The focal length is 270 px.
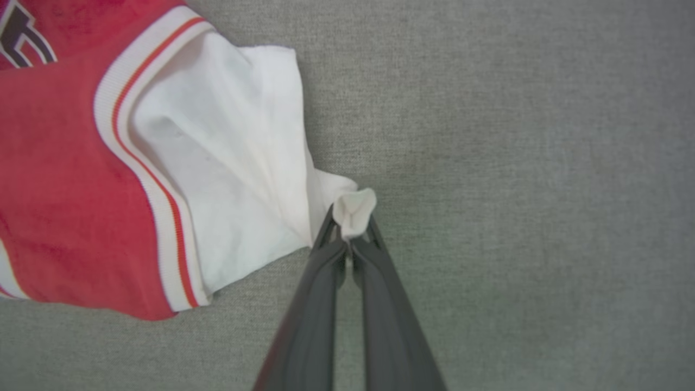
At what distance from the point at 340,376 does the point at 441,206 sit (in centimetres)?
9.6

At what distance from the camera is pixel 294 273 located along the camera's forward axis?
4.95 inches

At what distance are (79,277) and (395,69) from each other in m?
0.182

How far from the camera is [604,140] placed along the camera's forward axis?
0.406ft

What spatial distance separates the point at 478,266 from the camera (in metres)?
0.123

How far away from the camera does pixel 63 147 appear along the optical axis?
0.397 feet

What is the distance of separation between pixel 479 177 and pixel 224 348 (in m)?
0.150

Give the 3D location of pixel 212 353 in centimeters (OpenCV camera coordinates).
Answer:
(-6.7, 8.1, 12.9)

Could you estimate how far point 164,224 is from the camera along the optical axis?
0.391 feet

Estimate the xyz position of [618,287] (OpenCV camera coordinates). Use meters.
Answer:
(0.133, 0.046, 0.122)

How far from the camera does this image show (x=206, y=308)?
0.420 feet

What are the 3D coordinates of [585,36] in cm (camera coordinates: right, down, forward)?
(12.2, -7.9, 12.7)

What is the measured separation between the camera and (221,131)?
11.5cm

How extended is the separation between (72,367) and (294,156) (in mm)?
172

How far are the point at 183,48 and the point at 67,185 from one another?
8.7 cm

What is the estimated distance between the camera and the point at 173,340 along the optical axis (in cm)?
13.0

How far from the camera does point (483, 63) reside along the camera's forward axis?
0.126 meters

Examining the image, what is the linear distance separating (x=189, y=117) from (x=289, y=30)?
64mm
